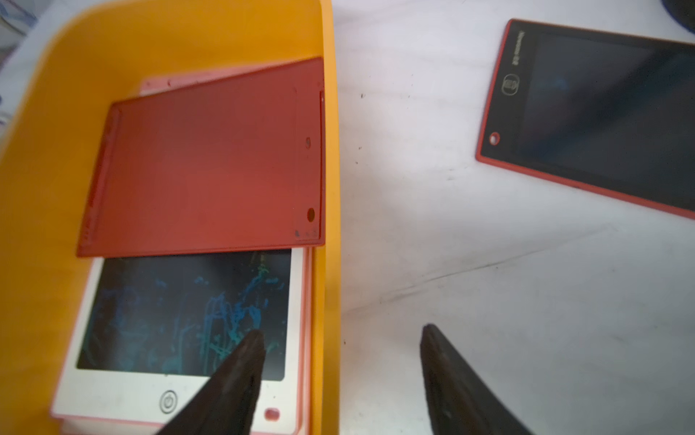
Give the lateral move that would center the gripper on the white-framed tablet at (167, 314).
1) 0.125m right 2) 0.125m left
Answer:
2
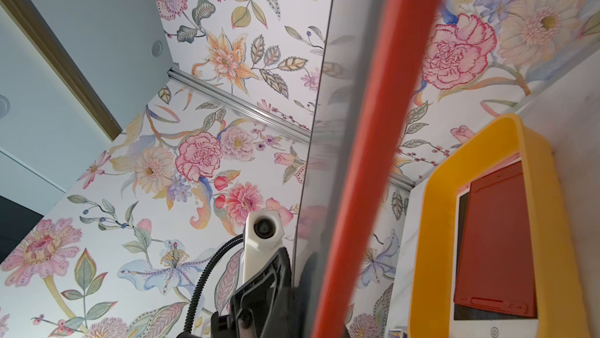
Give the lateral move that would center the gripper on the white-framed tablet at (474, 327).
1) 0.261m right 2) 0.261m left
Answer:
1
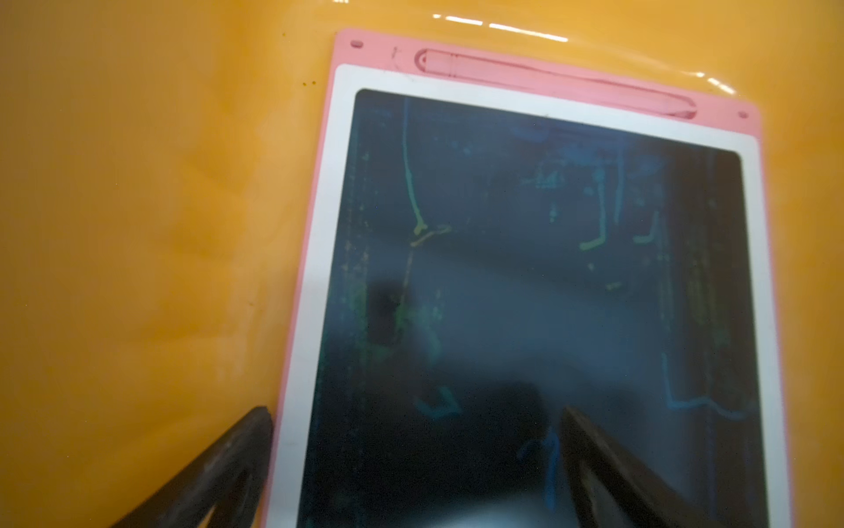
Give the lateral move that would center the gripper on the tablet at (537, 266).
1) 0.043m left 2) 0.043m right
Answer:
2
